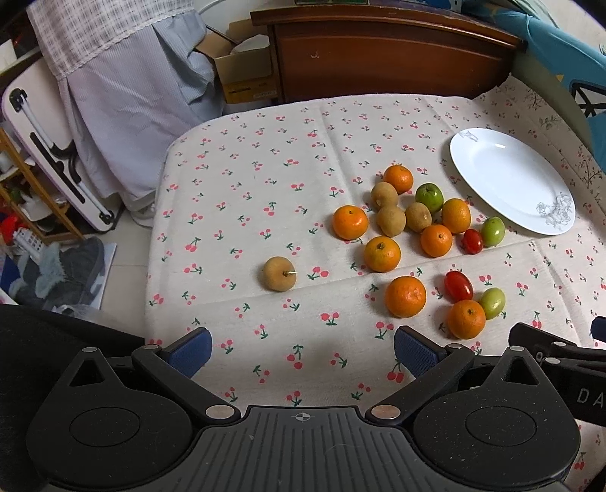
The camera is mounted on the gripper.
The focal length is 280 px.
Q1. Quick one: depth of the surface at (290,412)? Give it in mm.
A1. Approximately 61 millimeters.

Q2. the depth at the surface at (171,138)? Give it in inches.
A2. Approximately 21.6 inches.

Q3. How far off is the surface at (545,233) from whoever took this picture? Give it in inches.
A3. Approximately 9.1 inches.

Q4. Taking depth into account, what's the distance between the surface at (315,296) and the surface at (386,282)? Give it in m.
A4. Approximately 0.061 meters.

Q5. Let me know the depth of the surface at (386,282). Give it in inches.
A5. Approximately 9.2 inches.

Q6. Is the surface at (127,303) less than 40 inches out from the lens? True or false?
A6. True.

